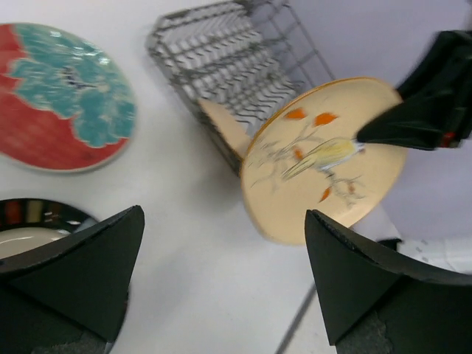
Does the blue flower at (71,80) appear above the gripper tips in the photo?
yes

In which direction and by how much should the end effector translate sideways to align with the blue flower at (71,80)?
9.3 in to the left

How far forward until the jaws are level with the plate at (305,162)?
5.0 in

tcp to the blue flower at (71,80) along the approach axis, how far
11.4 in

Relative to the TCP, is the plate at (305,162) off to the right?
yes

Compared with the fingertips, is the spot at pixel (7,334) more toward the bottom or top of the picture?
bottom

